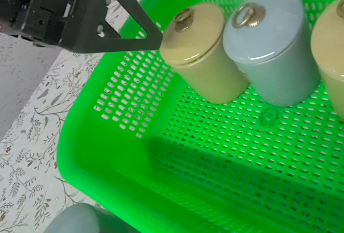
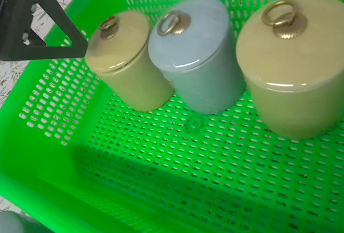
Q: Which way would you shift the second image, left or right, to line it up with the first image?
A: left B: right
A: B: right
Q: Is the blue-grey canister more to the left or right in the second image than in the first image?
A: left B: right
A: A: left
